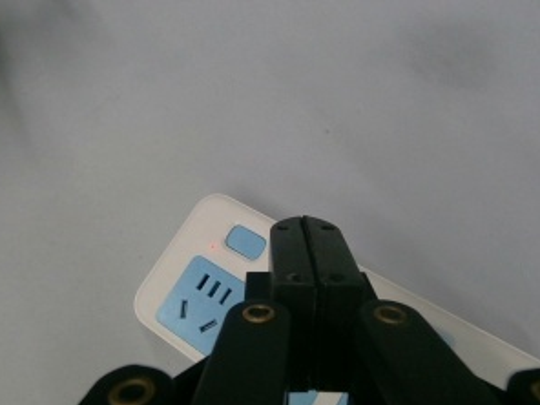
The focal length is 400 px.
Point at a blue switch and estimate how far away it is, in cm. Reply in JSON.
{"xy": [245, 241], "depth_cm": 18.1}
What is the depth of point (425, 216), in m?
0.197
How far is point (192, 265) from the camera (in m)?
0.181
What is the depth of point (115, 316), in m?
0.211
